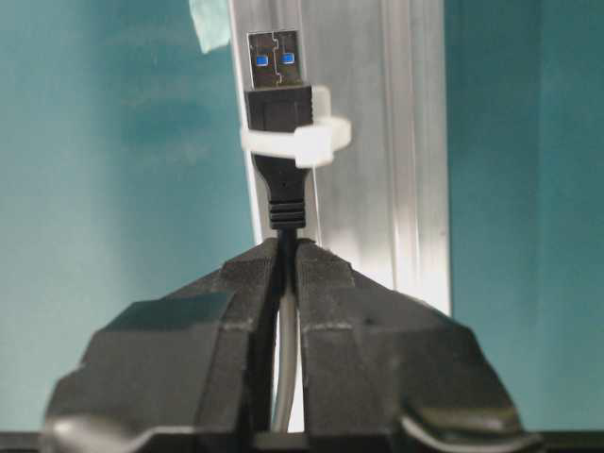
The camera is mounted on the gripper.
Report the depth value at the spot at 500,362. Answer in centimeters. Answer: About 23.4 centimetres
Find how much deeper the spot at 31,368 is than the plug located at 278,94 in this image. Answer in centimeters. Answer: About 6.3 centimetres
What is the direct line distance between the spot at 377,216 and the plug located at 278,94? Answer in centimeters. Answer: About 5.7 centimetres
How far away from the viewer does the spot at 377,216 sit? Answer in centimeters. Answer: About 18.8 centimetres
